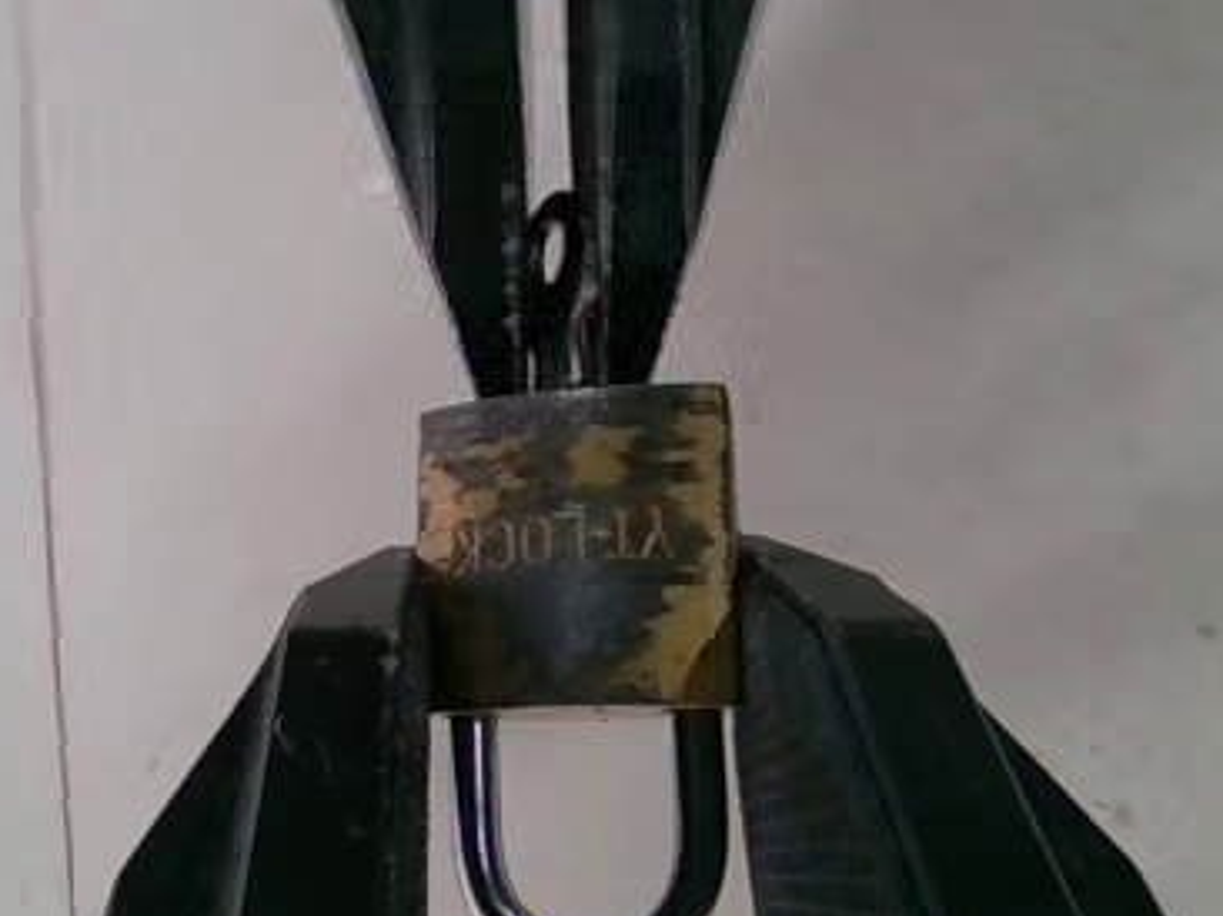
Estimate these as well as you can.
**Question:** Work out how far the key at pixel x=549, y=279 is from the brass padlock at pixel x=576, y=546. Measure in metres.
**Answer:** 0.024 metres

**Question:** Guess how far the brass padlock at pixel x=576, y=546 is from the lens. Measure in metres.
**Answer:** 0.094 metres

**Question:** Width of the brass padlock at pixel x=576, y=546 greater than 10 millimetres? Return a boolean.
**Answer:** true

